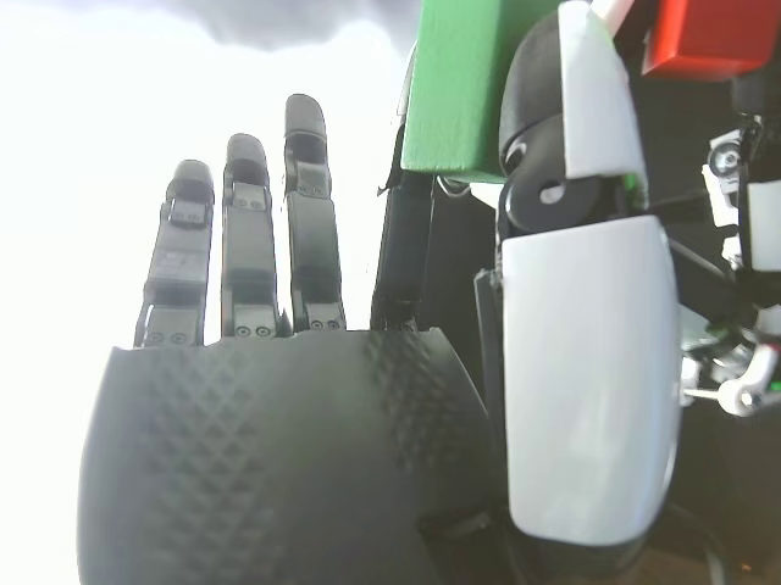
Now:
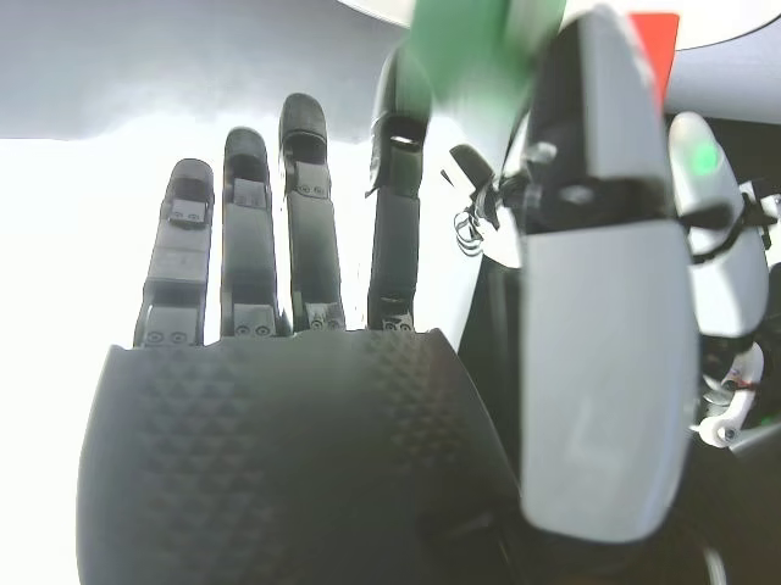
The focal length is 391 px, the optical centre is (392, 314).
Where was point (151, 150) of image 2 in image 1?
[23, 52]
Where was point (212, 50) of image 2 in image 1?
out of view
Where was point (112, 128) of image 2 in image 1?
out of view
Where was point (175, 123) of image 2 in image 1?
[48, 19]
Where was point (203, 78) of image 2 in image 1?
out of view
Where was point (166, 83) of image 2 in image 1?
out of view
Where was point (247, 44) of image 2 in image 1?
out of view
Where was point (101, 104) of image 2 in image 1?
out of view
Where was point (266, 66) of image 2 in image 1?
out of view
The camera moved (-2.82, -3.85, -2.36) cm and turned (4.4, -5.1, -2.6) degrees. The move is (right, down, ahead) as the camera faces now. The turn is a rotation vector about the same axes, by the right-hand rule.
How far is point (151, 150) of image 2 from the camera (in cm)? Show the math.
Match in image 1: (23, 52)
Lens distortion: too large to triangulate
Depth ≈ 29.9 cm
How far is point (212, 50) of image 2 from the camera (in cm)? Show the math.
Match in image 1: out of view, so can't triangulate
Depth ≈ 29.0 cm
